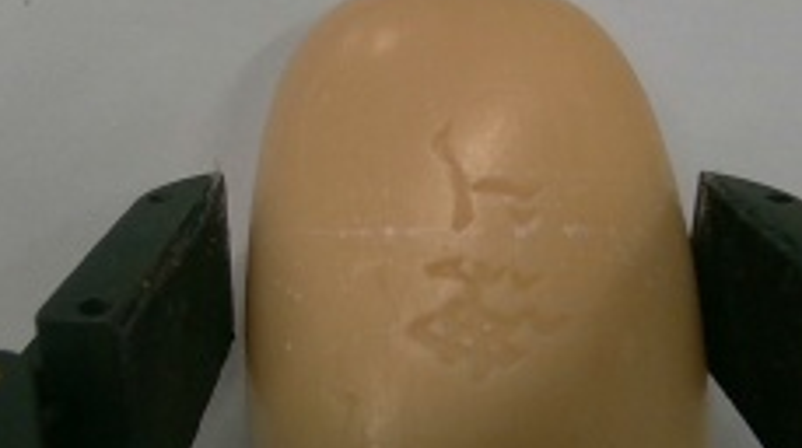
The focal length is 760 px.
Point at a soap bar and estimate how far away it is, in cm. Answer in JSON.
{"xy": [478, 379], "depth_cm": 7.5}
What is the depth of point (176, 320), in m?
0.08
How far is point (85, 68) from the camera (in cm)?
12.7
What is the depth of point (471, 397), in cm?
7.4
